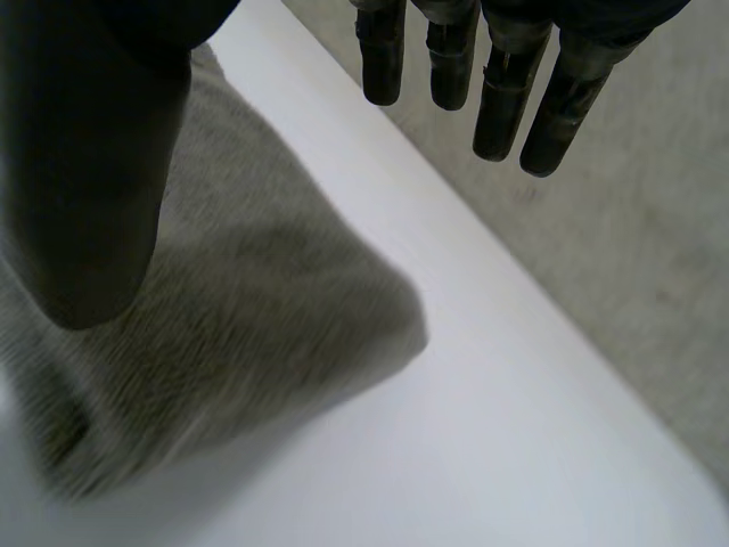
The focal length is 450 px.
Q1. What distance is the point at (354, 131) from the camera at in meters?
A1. roughly 0.578 m

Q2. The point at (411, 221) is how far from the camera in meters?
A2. roughly 0.518 m

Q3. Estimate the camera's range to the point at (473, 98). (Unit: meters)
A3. roughly 0.606 m

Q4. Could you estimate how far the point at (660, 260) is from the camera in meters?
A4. roughly 0.541 m

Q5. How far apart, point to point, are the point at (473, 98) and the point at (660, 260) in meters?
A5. roughly 0.312 m

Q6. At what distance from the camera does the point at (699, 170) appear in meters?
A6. roughly 0.504 m

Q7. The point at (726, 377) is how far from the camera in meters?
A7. roughly 0.533 m

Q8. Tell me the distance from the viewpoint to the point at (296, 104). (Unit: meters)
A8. roughly 0.541 m

